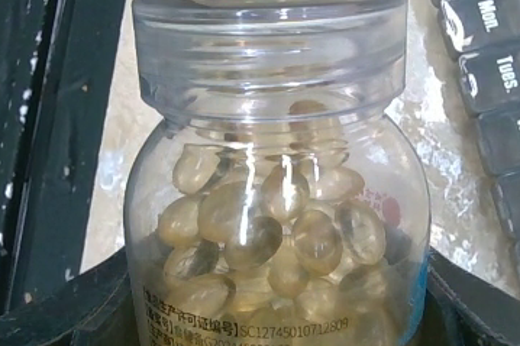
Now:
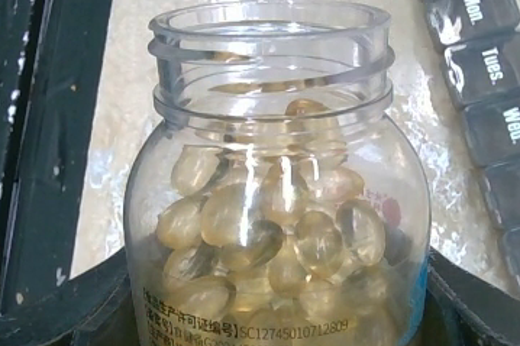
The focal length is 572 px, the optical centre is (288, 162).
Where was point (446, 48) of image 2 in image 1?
[460, 55]
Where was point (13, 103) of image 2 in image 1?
[25, 103]
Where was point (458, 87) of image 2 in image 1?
[472, 95]
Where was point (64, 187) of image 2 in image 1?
[74, 188]
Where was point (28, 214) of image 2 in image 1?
[38, 215]
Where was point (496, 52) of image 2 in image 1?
[510, 60]
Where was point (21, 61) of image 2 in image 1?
[33, 61]
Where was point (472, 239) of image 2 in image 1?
[484, 248]
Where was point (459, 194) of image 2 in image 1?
[471, 202]
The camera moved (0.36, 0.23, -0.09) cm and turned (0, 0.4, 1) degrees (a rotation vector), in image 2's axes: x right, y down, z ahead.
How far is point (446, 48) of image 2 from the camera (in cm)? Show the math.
Same point in image 1: (460, 55)
Lens distortion: small
Corrected for the turn = (460, 55) rotated by (0, -0.4, -1) degrees = (454, 52)
Shift in x = 454 − 446 = 8 px, too small to triangulate
Estimated depth ≈ 25.8 cm
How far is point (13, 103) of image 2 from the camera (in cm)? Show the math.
Same point in image 1: (25, 103)
Lens distortion: small
Corrected for the turn = (25, 103) rotated by (0, -0.4, -1) degrees = (19, 107)
Shift in x = 19 − 13 = 6 px, too small to triangulate
Estimated depth ≈ 29.0 cm
